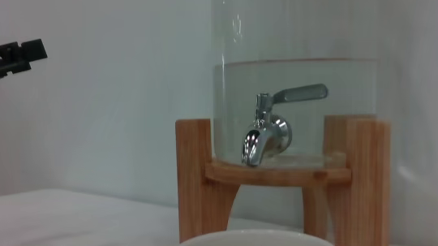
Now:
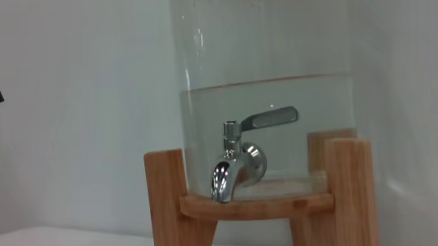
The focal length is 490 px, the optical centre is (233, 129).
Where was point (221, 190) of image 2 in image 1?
[251, 155]
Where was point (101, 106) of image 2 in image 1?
[126, 77]
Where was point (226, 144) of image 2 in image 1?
[258, 114]
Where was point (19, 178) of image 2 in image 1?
[39, 140]
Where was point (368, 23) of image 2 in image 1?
[394, 15]
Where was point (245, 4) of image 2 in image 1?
out of view
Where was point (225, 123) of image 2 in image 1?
[258, 95]
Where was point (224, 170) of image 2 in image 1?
[254, 137]
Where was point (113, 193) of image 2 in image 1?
[130, 161]
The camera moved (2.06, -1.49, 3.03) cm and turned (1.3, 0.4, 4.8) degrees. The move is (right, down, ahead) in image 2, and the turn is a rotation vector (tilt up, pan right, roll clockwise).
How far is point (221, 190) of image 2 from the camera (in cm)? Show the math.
Same point in image 1: (251, 155)
Lens distortion: small
Without the rotation = (251, 155) rotated by (-1.3, -0.4, -4.8) degrees = (250, 165)
Parallax in x = 250 - 221 = 29 px
Pixels from centre = 250 - 233 = 17 px
Depth = (focal length × move right - pixels from centre × move ahead) / parallax = (490 × 2.06 - 17 × 3.03) / 29 = (1009.4 - 51.51) / 29 = 957.89 / 29 = 33.0 cm
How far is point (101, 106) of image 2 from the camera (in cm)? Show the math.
Same point in image 1: (126, 77)
Lens distortion: small
Without the rotation = (126, 77) rotated by (-1.3, -0.4, -4.8) degrees = (119, 97)
Parallax in x = 119 - 101 = 18 px
Pixels from centre = 119 - 233 = -114 px
Depth = (focal length × move right - pixels from centre × move ahead) / parallax = (490 × 2.06 - (-114) × 3.03) / 18 = (1009.4 - (-345.42)) / 18 = 1354.82 / 18 = 75.3 cm
